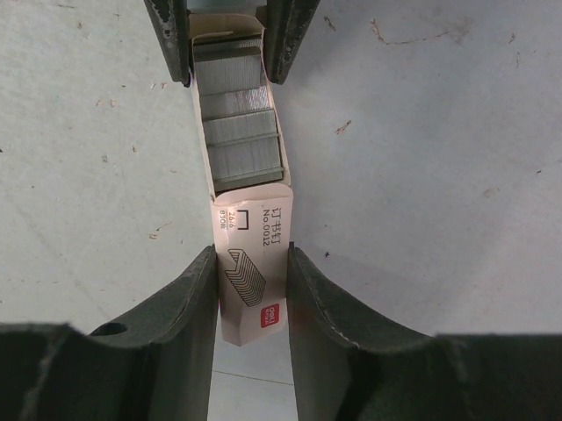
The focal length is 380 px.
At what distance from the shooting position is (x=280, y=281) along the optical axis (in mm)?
140

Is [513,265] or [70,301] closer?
[70,301]

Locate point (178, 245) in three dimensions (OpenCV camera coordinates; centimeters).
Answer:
(-4.0, 1.4, 14.7)

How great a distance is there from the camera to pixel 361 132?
151mm

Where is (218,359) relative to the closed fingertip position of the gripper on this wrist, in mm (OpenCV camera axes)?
(-17, 50, 19)

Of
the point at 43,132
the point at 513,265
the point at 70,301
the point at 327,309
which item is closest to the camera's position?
the point at 327,309

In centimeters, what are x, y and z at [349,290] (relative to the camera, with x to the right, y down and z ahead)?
(3.1, 3.6, 17.3)

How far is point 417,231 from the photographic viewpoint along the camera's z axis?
17.2cm

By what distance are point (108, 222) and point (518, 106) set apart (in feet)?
0.568

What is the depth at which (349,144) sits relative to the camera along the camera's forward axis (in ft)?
0.496

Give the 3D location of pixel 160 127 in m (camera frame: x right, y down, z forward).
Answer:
(-0.043, -0.029, 0.132)

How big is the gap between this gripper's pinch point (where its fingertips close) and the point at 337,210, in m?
0.040

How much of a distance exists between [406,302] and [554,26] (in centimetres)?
13.0

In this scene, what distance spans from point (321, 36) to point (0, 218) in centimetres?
13.2

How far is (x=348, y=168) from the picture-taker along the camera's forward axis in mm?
154

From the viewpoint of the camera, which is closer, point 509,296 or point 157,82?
point 157,82

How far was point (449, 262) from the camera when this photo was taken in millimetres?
182

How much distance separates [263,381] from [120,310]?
0.075m

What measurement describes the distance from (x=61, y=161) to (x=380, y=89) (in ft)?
0.394

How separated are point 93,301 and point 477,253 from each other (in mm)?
172

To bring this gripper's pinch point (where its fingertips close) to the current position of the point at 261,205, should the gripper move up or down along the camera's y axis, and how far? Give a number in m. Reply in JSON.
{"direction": "up", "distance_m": 0.019}

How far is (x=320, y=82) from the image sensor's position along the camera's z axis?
0.141m

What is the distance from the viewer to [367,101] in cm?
14.7

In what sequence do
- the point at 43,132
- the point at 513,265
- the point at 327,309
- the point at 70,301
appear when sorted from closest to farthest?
1. the point at 327,309
2. the point at 43,132
3. the point at 70,301
4. the point at 513,265

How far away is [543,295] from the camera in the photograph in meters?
0.204

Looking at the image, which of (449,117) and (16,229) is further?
(449,117)

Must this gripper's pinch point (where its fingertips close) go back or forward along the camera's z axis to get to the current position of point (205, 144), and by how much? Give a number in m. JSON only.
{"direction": "back", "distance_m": 0.024}
